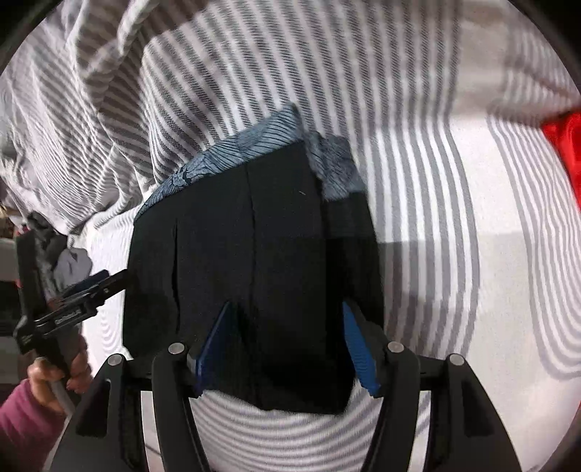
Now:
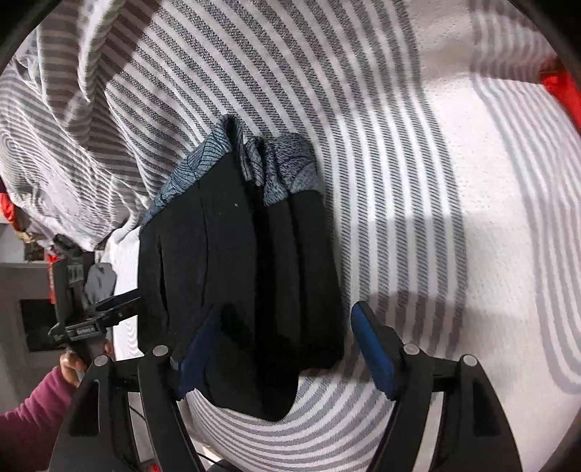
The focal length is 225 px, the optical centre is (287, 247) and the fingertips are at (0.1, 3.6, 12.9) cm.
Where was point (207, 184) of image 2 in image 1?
[257, 168]
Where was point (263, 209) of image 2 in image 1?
[323, 204]
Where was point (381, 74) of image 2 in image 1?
[422, 102]
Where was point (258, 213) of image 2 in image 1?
[321, 206]
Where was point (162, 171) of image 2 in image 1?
[181, 150]
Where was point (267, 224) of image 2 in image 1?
[327, 219]
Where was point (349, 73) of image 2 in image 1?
[398, 95]
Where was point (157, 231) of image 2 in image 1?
[173, 213]
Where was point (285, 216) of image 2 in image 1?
[346, 215]
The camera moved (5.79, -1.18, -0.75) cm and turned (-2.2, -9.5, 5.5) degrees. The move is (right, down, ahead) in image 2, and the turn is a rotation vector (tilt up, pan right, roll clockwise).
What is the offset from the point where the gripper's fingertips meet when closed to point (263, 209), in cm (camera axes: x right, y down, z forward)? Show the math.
In image 1: (323, 204)
Lens distortion: small
Corrected for the turn = (323, 204) rotated by (2.2, 9.5, -5.5) degrees = (358, 188)
Parallax in x = 358 - 263 = 95 px
Pixels from centre = 358 - 287 = 71 px
Depth = (focal length × move right - pixels from centre × move ahead) / parallax = (225 × 5.79 - 71 × (-0.75)) / 95 = (1302.75 - (-53.25)) / 95 = 1356 / 95 = 14.3 cm
Right of the camera = (x - centre x) × depth / focal length = (263 - 287) × 14.3 / 225 = -1.5 cm
Down from the camera = (y - centre y) × depth / focal length = (209 - 247) × 14.3 / 225 = -2.4 cm
Offset = (right, down, depth) - fingertips = (-1.5, -2.4, 14.3) - (0.1, 3.6, 12.9) = (-1.6, -6.0, 1.4) cm
Between the fingers? no
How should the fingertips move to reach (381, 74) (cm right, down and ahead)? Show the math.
In image 1: (422, 102)
Lens distortion: too large to triangulate
Depth by eye ≈ 12.7 cm
Right of the camera ≈ 7.5 cm
Down from the camera ≈ -13.8 cm
Offset = (right, down, depth) - fingertips = (7.5, -13.8, 12.7) - (0.1, 3.6, 12.9) = (7.4, -17.4, -0.2) cm
Between the fingers? no
